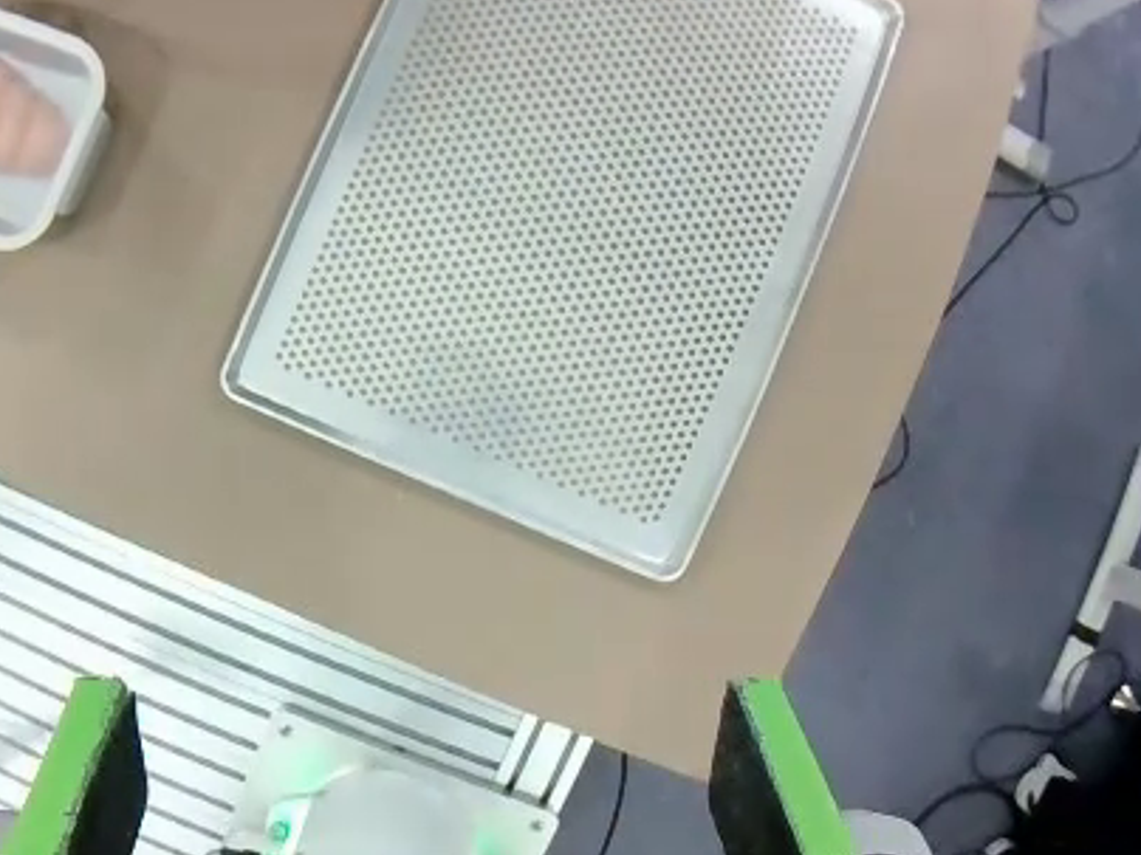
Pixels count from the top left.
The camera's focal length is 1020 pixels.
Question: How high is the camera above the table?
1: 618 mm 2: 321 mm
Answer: 1

